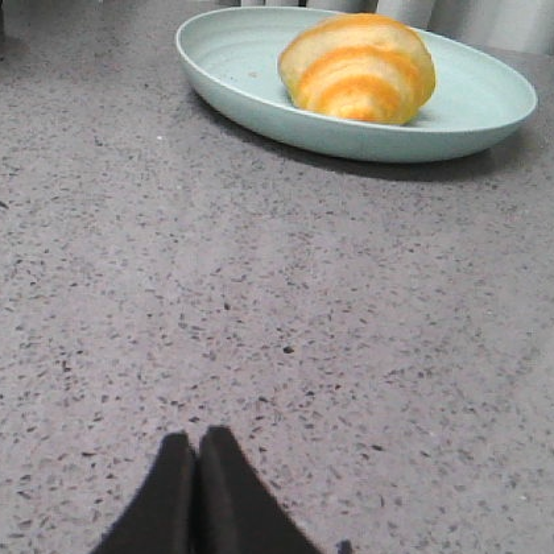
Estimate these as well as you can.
If the bread @ x=362, y=66 were pushed directly toward the centre of the photo, which way would it move in the image, right or left?
left

Which image direction, right or left, takes a centred tool toward the bread @ x=362, y=66?
right

